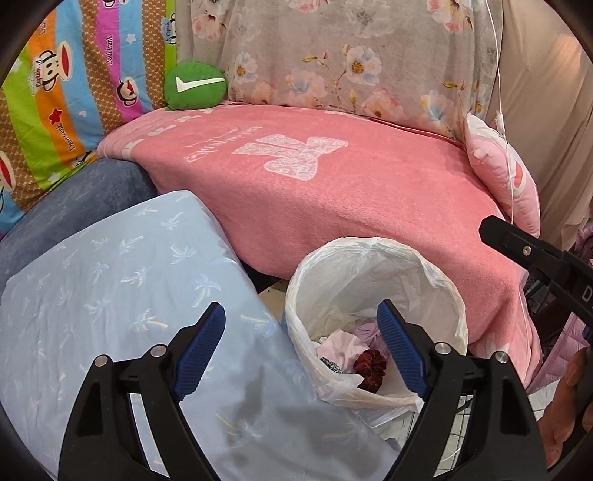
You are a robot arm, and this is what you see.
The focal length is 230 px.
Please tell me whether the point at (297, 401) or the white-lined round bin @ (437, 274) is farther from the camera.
the white-lined round bin @ (437, 274)
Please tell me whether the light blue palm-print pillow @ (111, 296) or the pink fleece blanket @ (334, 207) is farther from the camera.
the pink fleece blanket
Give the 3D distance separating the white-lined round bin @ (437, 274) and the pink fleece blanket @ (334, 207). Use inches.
7.9 in
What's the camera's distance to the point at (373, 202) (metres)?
0.378 m
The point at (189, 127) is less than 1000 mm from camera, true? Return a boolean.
true
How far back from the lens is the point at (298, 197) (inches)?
15.5 in
